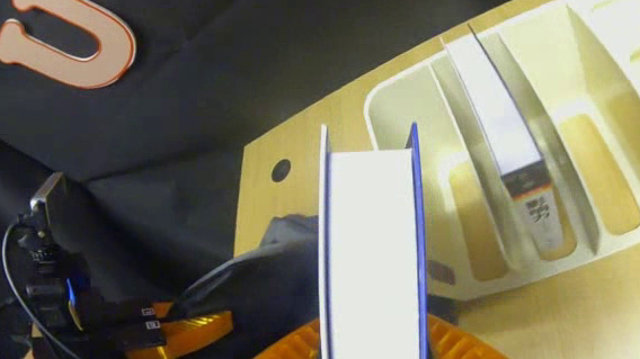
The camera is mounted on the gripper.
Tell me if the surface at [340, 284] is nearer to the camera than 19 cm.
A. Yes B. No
A. Yes
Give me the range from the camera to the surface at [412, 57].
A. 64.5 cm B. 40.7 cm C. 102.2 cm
A. 64.5 cm
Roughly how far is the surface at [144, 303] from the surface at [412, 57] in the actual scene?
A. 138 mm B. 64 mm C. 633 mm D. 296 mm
C. 633 mm
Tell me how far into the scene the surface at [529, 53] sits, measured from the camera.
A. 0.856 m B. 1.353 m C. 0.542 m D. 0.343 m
D. 0.343 m
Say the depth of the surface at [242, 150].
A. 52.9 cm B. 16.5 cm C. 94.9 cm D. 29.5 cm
C. 94.9 cm
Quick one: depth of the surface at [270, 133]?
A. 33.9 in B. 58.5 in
A. 33.9 in
